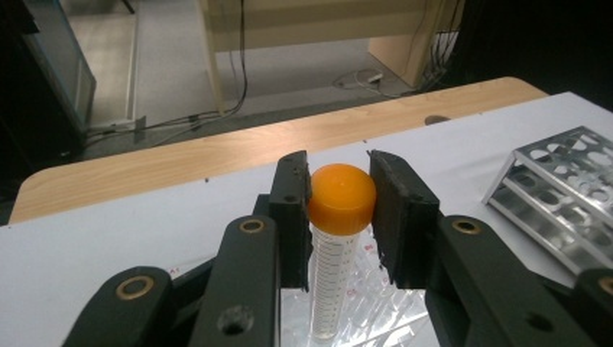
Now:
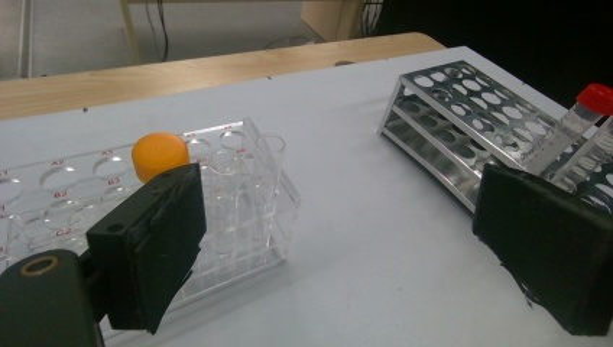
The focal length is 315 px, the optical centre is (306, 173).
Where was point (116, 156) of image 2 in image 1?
hidden
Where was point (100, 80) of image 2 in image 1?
[213, 146]
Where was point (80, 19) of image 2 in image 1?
[173, 65]
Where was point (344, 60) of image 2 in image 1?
[434, 114]
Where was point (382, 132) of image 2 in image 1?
[488, 202]
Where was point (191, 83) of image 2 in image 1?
[290, 146]
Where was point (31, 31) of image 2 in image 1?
[136, 78]
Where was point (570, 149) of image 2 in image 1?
out of view
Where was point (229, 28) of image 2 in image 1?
[299, 65]
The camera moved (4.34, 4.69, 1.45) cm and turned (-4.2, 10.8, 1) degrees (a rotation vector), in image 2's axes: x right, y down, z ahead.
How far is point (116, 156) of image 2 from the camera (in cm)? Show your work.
In image 1: hidden, so can't triangulate
Estimated depth: about 18.1 cm
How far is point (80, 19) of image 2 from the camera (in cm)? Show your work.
In image 1: (173, 65)
Lens distortion: small
Without the rotation = (173, 65) rotated by (4.2, -10.8, -1) degrees = (88, 28)
Disparity in y = 28 - 19 = 9 px, too small to triangulate
Estimated depth: about 176.8 cm
